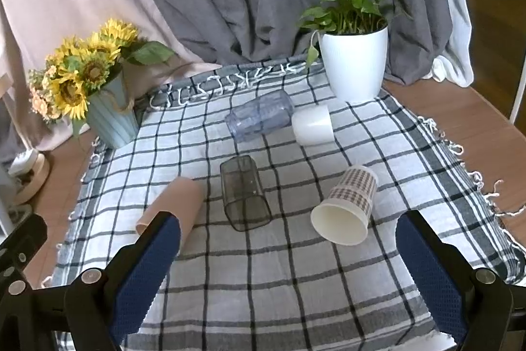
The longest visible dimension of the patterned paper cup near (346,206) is 10.5 cm.
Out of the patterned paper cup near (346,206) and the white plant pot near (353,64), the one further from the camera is the white plant pot.
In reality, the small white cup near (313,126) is 6.6 cm wide.
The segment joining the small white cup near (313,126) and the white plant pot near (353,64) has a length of 15.3 cm.
